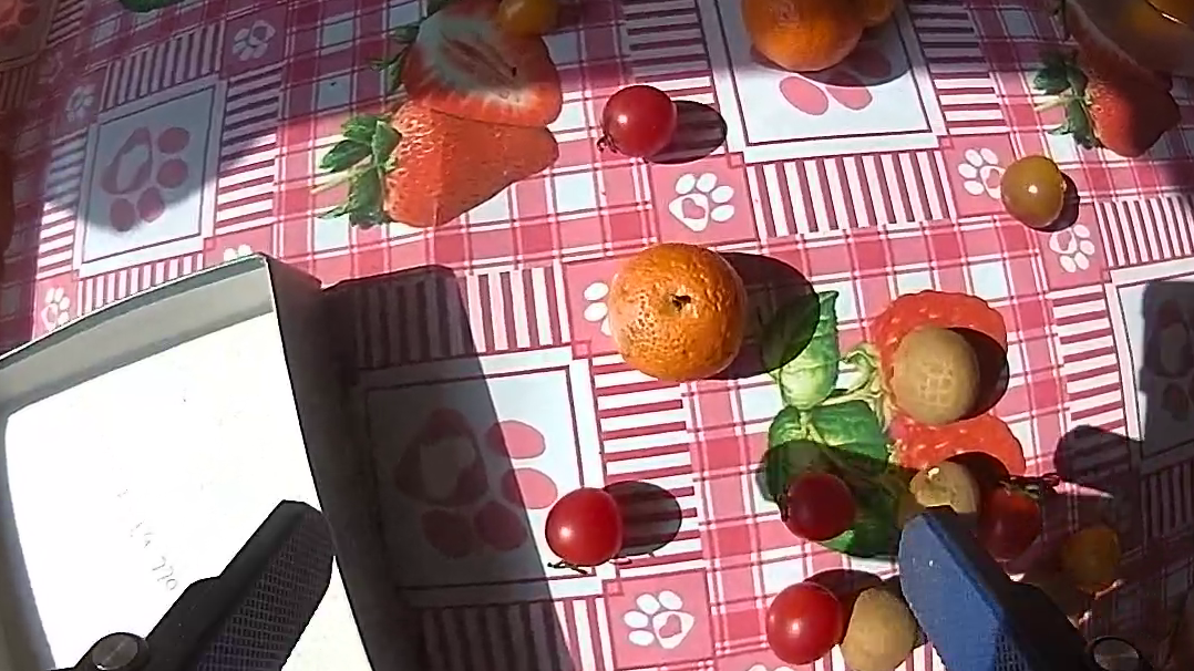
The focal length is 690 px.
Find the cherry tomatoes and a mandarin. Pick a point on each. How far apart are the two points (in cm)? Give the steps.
Cherry tomatoes: pixel (584, 527), depth: about 17.3 cm
Mandarin: pixel (678, 311), depth: about 16.8 cm
Offset in the image plane: about 6.1 cm
Depth offset = 17.3 - 16.8 = 0.5 cm
Total distance = sqrt(offset in the image plane^2 + depth offset^2) = sqrt(6.1^2 + 0.5^2) = 6.1 cm
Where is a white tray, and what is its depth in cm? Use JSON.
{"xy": [85, 331], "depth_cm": 17.3}
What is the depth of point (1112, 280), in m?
0.191
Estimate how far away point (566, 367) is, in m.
0.197
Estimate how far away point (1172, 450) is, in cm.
18.0
